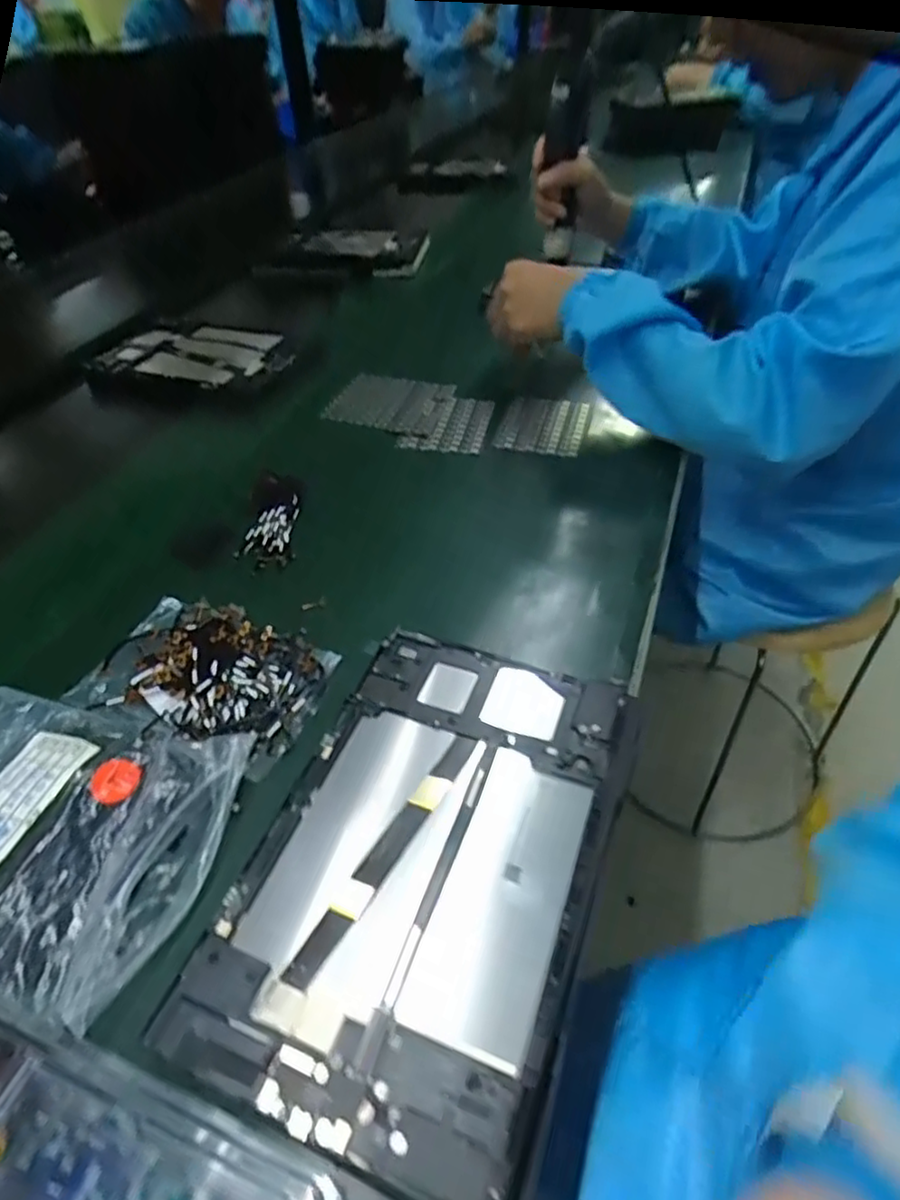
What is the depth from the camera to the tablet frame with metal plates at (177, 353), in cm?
76.0
